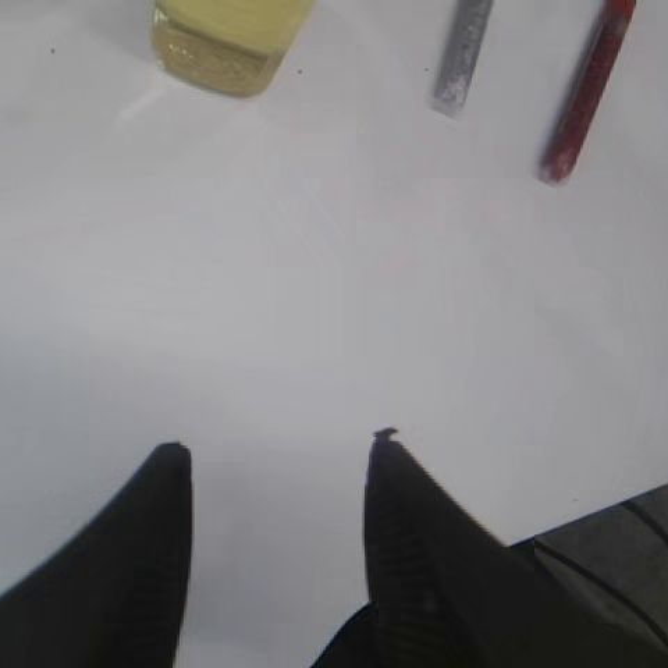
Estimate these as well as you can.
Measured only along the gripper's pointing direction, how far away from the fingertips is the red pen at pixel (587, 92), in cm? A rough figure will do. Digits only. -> 28
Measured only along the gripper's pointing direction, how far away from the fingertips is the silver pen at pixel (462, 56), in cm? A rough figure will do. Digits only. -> 27
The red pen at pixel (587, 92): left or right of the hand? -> right
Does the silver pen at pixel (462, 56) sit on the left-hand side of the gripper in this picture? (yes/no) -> No.
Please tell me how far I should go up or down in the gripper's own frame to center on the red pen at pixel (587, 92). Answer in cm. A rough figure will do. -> 5 up
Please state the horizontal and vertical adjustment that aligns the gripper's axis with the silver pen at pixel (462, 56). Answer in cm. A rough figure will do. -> 9 right, then 7 up
